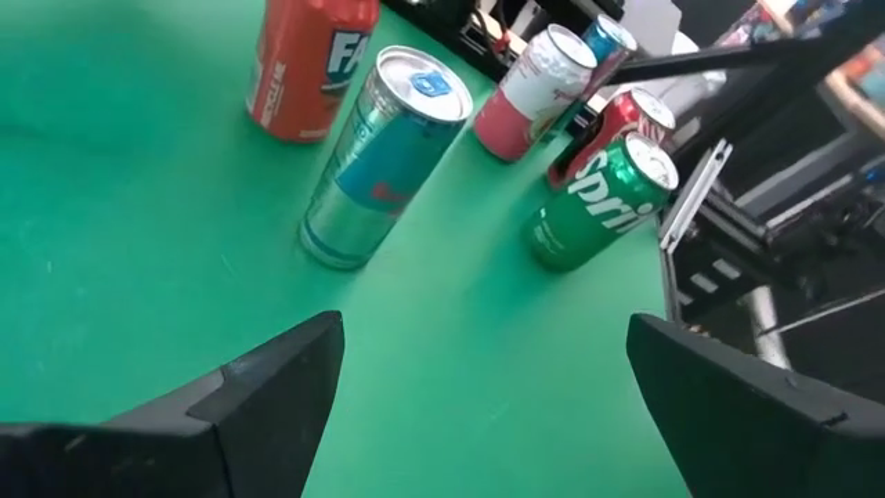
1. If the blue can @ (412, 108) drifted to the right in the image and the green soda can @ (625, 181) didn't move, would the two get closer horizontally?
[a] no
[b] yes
[b]
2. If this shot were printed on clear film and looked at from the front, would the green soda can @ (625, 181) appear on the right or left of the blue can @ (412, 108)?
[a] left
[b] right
[b]
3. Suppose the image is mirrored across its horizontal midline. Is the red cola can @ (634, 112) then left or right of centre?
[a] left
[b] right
[b]
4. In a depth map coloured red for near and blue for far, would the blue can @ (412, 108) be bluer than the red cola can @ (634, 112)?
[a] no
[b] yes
[a]
